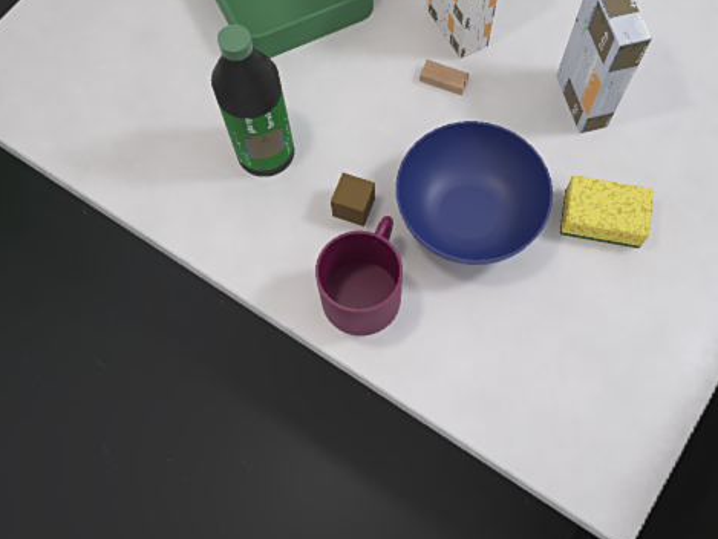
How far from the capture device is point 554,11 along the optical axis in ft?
3.160

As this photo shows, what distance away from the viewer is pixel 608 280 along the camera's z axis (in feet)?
2.709

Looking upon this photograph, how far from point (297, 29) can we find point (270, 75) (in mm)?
193

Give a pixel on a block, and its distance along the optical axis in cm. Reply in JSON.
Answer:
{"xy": [352, 199], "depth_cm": 83.0}

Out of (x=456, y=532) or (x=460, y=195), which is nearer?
(x=460, y=195)

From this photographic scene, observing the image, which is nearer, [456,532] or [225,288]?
[225,288]

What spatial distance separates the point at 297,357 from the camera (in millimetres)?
1553

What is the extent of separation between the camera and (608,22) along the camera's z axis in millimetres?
759

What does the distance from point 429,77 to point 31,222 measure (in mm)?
1106

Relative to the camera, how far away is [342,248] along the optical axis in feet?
2.603

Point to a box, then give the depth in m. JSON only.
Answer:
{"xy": [602, 52], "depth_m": 0.788}

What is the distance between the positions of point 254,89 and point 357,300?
0.784ft

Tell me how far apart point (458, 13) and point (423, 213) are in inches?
9.33

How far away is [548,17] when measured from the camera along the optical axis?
3.149ft

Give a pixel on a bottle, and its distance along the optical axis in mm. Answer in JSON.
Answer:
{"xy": [251, 104], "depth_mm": 757}

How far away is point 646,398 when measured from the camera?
775 mm

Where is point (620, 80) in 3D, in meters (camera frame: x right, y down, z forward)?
(0.280, -0.202, 0.808)

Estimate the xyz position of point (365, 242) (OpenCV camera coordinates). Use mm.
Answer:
(7, -27, 788)

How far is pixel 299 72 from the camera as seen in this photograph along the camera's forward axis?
93.8 cm
